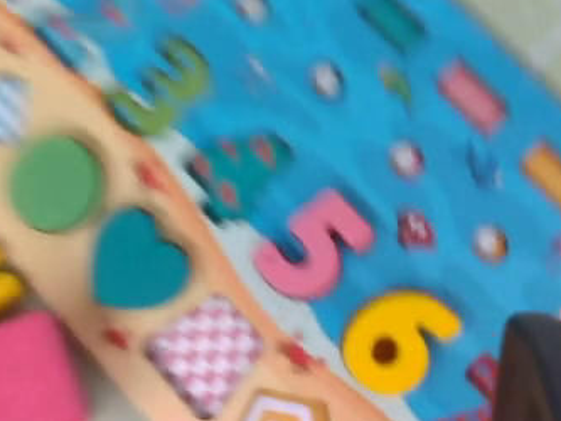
Input: is the teal heart thinner than 1 centimetre across
A: No B: Yes
Output: A
